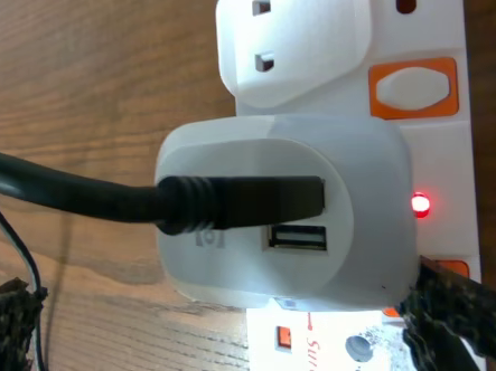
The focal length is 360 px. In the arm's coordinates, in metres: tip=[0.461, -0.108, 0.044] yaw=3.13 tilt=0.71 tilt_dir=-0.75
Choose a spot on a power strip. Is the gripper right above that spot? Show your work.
Power strip: pixel (343, 41)
Going straight down, the gripper lands at: (198, 300)
Gap right in the image ~ 0.031 m
Gap up in the image ~ 0.070 m
Image right, in the arm's axes = (cos(yaw), sin(yaw)) = (cos(3.13), sin(3.13)) = (-1.000, 0.012)
Image up, in the arm's axes = (-sin(yaw), cos(yaw)) = (-0.012, -1.000)
Move = gap right * image right + gap up * image up = 0.031 * (-1.000, 0.012) + 0.070 * (-0.012, -1.000) = (-0.032, -0.070) m
Target = tip + move = (0.461, -0.108) + (-0.032, -0.070) = (0.429, -0.178) m
Distance to move = sqrt((-0.032)**2 + (-0.070)**2) = 0.077 m
Lined up (within 0.02 m)? 0.077 >= 0.02, so no
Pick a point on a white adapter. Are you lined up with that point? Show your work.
White adapter: pixel (333, 260)
Going straight down, the gripper lands at: (198, 300)
Gap right in the image ~ 0.035 m
Gap up in the image ~ 0.015 m
Image right, in the arm's axes = (cos(yaw), sin(yaw)) = (cos(3.13), sin(3.13)) = (-1.000, 0.012)
Image up, in the arm's axes = (-sin(yaw), cos(yaw)) = (-0.012, -1.000)
Move = gap right * image right + gap up * image up = 0.035 * (-1.000, 0.012) + 0.015 * (-0.012, -1.000) = (-0.035, -0.015) m
Target = tip + move = (0.461, -0.108) + (-0.035, -0.015) = (0.426, -0.123) m
Distance to move = sqrt((-0.035)**2 + (-0.015)**2) = 0.038 m
Lined up (within 0.02 m)? 0.038 >= 0.02, so no
